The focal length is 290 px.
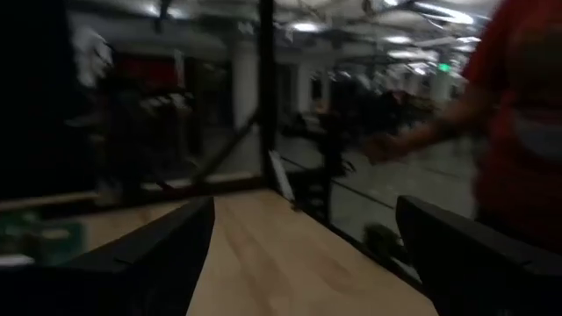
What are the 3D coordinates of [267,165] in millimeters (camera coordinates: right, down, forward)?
(-45, 14, 836)

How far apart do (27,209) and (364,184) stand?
3.010 metres

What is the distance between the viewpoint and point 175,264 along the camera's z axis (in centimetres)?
7.5

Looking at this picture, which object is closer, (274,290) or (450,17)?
(274,290)

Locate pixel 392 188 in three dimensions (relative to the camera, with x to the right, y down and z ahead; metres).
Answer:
(1.195, 0.298, 3.077)

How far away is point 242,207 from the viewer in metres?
0.703

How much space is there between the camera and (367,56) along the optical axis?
15.544ft

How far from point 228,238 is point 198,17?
4868 millimetres

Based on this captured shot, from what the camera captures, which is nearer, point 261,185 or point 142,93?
point 142,93

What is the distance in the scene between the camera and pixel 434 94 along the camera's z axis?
4.642 metres

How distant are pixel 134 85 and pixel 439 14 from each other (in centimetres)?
511.2

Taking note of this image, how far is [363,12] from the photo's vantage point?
15.200ft

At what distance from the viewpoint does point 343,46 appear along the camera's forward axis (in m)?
4.785

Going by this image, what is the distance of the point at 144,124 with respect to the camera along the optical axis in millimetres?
570

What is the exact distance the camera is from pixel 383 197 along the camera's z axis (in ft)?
9.270

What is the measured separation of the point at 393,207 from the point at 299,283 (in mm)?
2426

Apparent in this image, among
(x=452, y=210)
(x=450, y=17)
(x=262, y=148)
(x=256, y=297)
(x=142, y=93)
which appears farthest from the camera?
(x=450, y=17)
